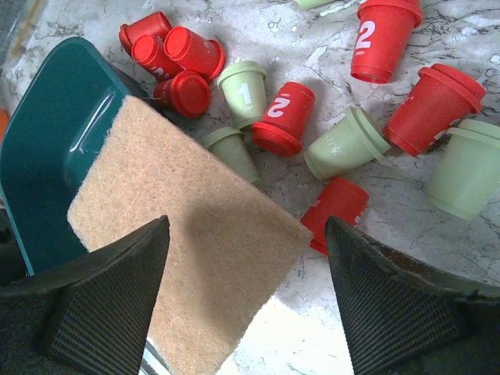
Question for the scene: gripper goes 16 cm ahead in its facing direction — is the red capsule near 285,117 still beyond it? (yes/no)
No.
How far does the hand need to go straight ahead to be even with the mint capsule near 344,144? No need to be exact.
5 cm.
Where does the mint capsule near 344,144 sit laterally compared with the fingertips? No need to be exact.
Right 6 cm.
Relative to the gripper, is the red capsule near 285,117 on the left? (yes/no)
No.
